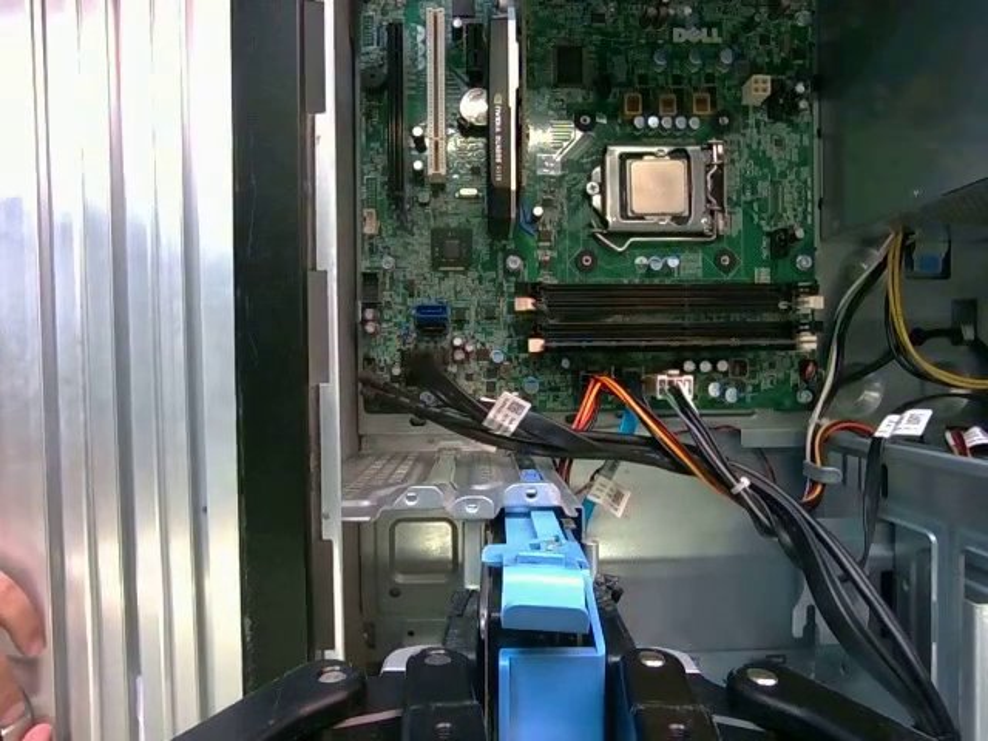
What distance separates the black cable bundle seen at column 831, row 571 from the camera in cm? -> 24.3 centimetres
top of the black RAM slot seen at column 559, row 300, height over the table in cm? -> 2.3 centimetres
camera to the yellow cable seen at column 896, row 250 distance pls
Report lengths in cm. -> 31.3 centimetres
